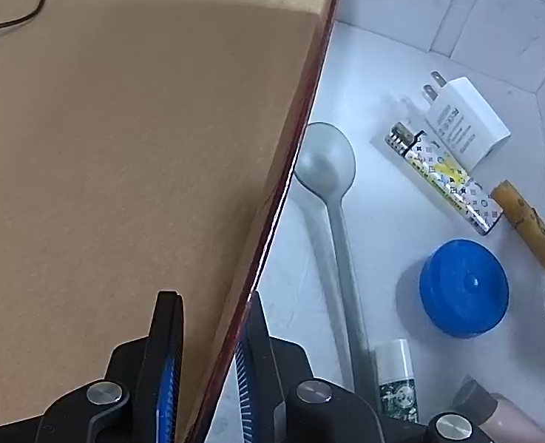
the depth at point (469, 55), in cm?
30.9 cm
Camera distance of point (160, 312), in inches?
4.1 in
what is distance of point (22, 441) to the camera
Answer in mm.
68 mm
